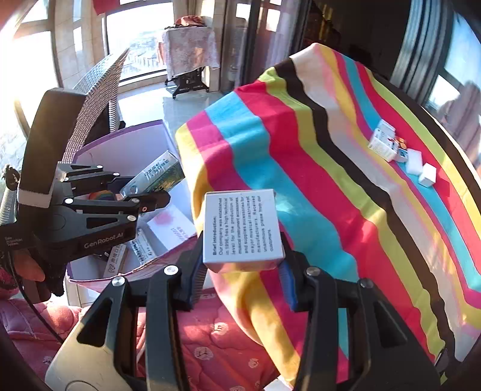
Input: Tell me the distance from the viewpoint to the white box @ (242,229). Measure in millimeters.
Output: I'd say 96 millimeters.
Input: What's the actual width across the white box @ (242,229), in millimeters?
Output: 41 millimeters, roughly.
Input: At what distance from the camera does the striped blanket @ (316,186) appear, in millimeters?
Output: The striped blanket @ (316,186) sits about 248 millimeters away.
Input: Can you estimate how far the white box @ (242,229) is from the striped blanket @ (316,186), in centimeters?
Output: roughly 18.5 centimeters
